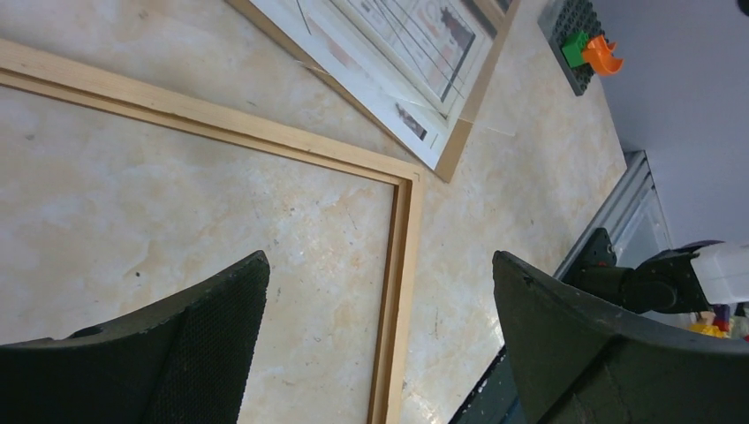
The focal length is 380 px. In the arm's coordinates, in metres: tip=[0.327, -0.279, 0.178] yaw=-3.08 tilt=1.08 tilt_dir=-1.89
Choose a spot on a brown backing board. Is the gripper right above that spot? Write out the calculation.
Brown backing board: pixel (37, 72)
Spot straight below the gripper: (255, 253)
Error right in the image ≈ -0.125 m
Error up in the image ≈ 0.097 m
Image right, in the arm's axes = (cos(yaw), sin(yaw)) = (cos(-3.08), sin(-3.08)) = (-0.998, -0.062)
Image up, in the arm's axes = (-sin(yaw), cos(yaw)) = (0.062, -0.998)
Move = error right · image right + error up · image up = -0.125 · (-0.998, -0.062) + 0.097 · (0.062, -0.998) = (0.131, -0.089) m
Goal = tip + move = (0.327, -0.279) + (0.131, -0.089) = (0.458, -0.368) m
Distance to move = √(0.131² + (-0.089)²) = 0.158 m
Lined up (within 0.02 m)? 0.158 ≥ 0.02, so no
